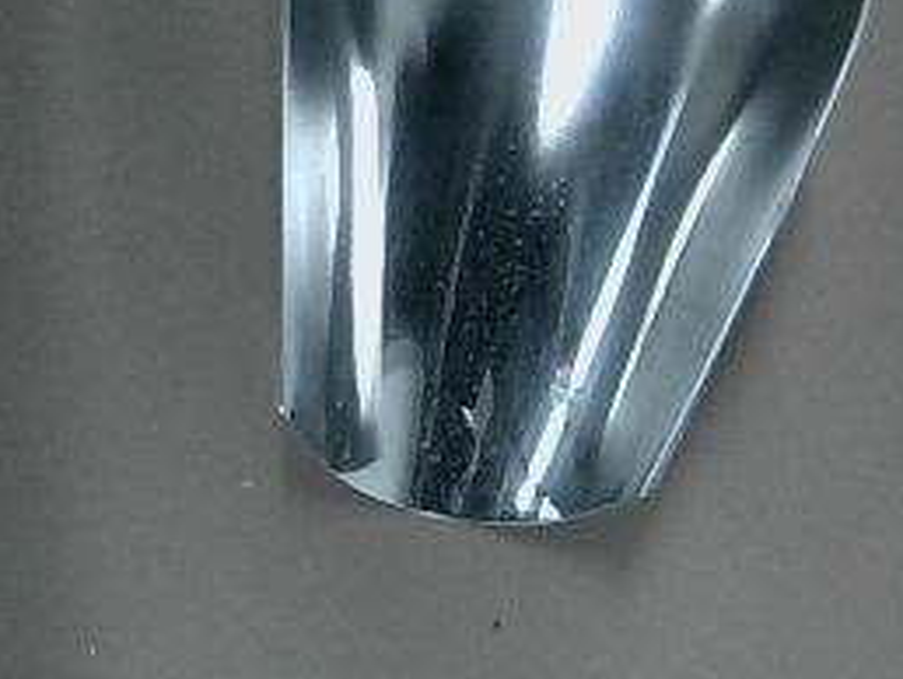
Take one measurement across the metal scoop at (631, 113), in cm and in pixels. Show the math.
True span ≈ 9.4 cm
Opposite edges: (290, 106), (825, 117)
Apparent span = √((825 − 290)² + (117 − 106)²) = 535 px
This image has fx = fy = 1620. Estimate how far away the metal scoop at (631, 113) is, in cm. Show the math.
Depth = focal length × true span ÷ apparent span = 1620 × 9.4 ÷ 535 = 28.5 cm
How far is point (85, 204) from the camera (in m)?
0.31
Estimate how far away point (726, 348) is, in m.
0.31
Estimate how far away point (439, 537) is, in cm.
31.1
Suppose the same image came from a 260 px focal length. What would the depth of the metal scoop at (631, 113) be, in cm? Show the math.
Depth = focal length × true span ÷ apparent span = 260 × 9.4 ÷ 535 = 4.6 cm
